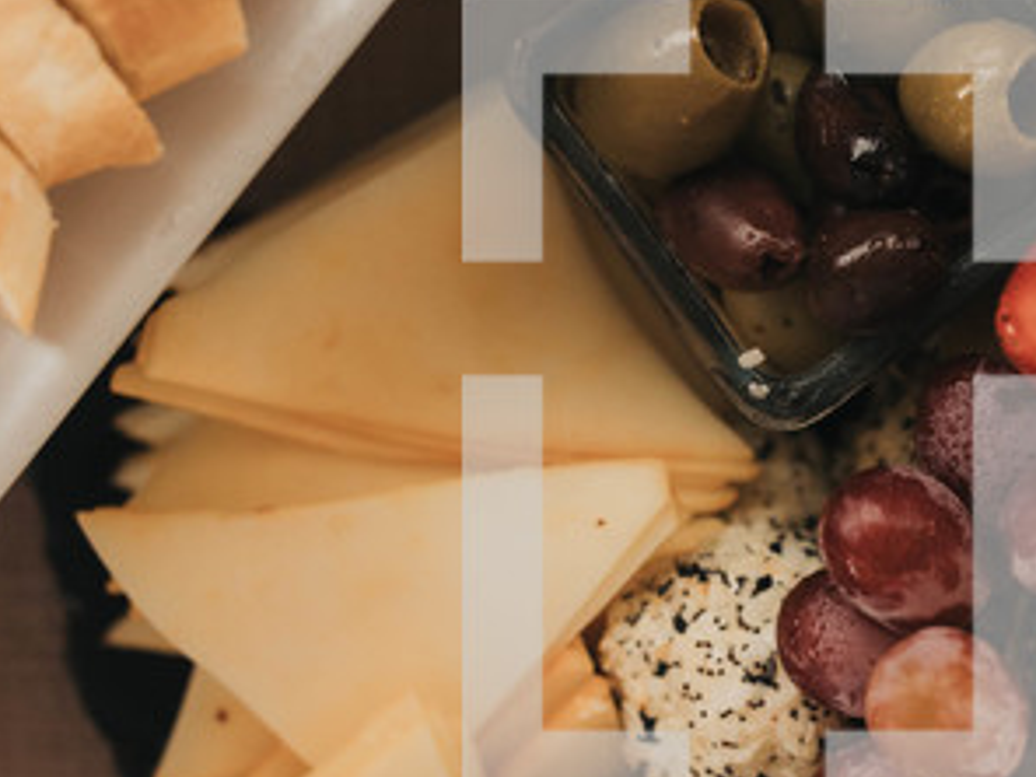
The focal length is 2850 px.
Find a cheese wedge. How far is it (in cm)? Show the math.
Position in the image: (425, 327)
Opposite edges: (152, 313), (740, 439)
Apparent span = sqrt((740 - 152)^2 + (439 - 313)^2) = 601 px
Physical span: about 9.2 cm
Distance = focal length * physical span / apparent span = 2850 * 9.2 / 601 = 43.6 cm
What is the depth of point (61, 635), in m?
0.493
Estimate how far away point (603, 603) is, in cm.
44.0
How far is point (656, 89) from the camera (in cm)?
40.1
